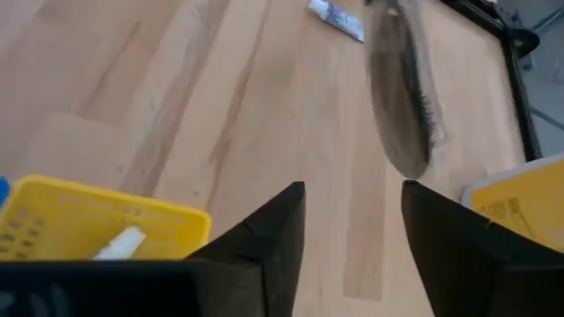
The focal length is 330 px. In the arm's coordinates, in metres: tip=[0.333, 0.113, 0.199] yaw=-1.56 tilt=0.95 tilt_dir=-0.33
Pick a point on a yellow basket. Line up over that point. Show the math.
Yellow basket: pixel (63, 217)
Where the gripper would land: (230, 268)
Offset right in the picture ≈ -0.122 m
Offset up in the picture ≈ 0.022 m
Picture right, in the arm's axes = (cos(yaw), sin(yaw)) = (cos(-1.56), sin(-1.56)) = (0.011, -1.000)
Picture up, in the arm's axes = (-sin(yaw), cos(yaw)) = (1.000, 0.011)
Move = offset right · picture right + offset up · picture up = -0.122 · (0.011, -1.000) + 0.022 · (1.000, 0.011) = (0.021, 0.122) m
New position = tip + move = (0.333, 0.113) + (0.021, 0.122) = (0.354, 0.235) m
Length of the move = √(0.021² + 0.122²) = 0.124 m
Lined up before moving (within 0.02 m)? 0.124 ≥ 0.02, so no
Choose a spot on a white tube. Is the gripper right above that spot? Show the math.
White tube: pixel (330, 12)
Where the gripper would land: (230, 268)
Offset right in the picture ≈ 0.084 m
Offset up in the picture ≈ 0.331 m
Picture right, in the arm's axes = (cos(yaw), sin(yaw)) = (cos(-1.56), sin(-1.56)) = (0.011, -1.000)
Picture up, in the arm's axes = (-sin(yaw), cos(yaw)) = (1.000, 0.011)
Move = offset right · picture right + offset up · picture up = 0.084 · (0.011, -1.000) + 0.331 · (1.000, 0.011) = (0.332, -0.080) m
New position = tip + move = (0.333, 0.113) + (0.332, -0.080) = (0.665, 0.033) m
Length of the move = √(0.332² + (-0.080)²) = 0.342 m
Lined up (within 0.02 m)? 0.342 ≥ 0.02, so no
